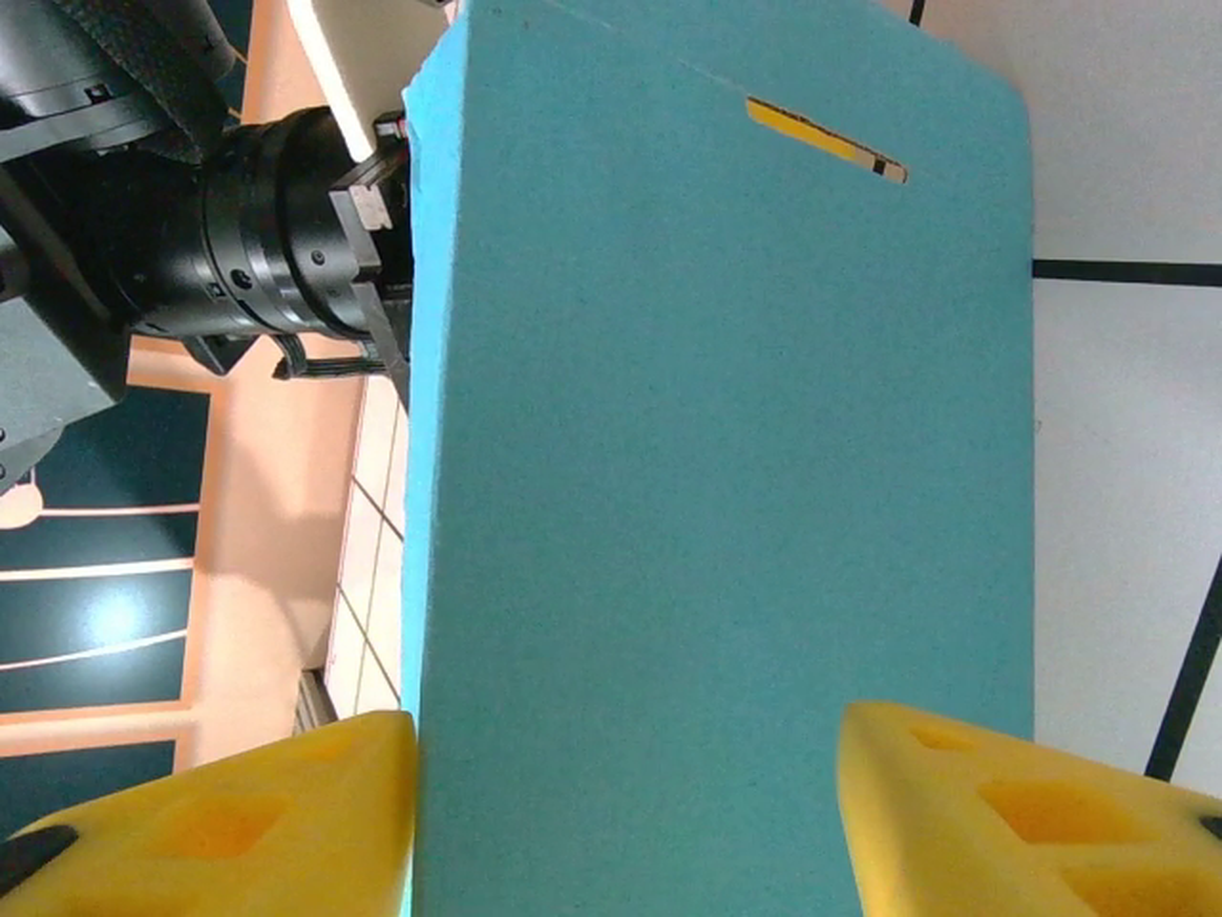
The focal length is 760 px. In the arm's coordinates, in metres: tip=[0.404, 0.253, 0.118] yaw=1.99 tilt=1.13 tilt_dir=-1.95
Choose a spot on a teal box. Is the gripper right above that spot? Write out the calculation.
Teal box: pixel (718, 478)
Spot straight below the gripper: (627, 745)
Error right in the image ≈ 0.002 m
Error up in the image ≈ 0.035 m
Image right, in the arm's axes = (cos(yaw), sin(yaw)) = (cos(1.99), sin(1.99)) = (-0.407, 0.913)
Image up, in the arm's axes = (-sin(yaw), cos(yaw)) = (-0.913, -0.407)
Move = error right · image right + error up · image up = 0.002 · (-0.407, 0.913) + 0.035 · (-0.913, -0.407) = (-0.033, -0.012) m
New position = tip + move = (0.404, 0.253) + (-0.033, -0.012) = (0.371, 0.241) m
Distance to move = √((-0.033)² + (-0.012)²) = 0.035 m
Lined up (within 0.02 m)? 0.035 ≥ 0.02, so no
